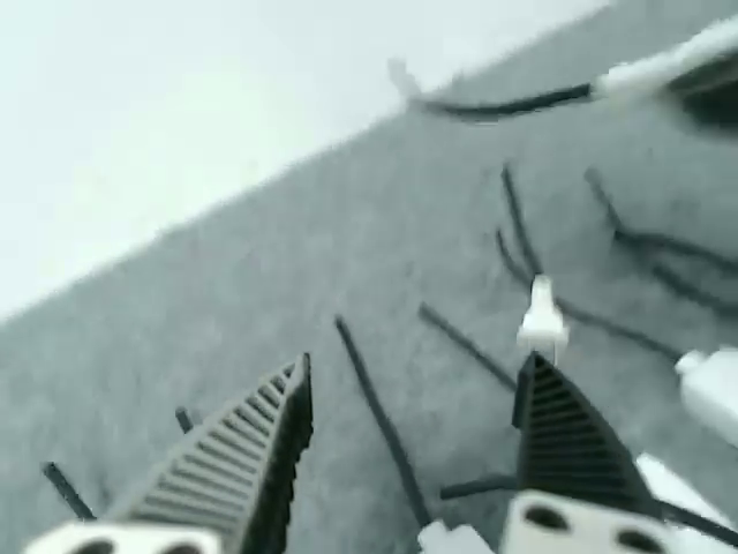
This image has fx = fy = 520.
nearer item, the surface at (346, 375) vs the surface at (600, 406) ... The surface at (600, 406).
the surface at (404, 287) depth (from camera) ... 324 millimetres.
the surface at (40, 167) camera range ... 365 millimetres.
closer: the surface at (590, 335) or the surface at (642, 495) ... The surface at (642, 495).
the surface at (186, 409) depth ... 291 millimetres.
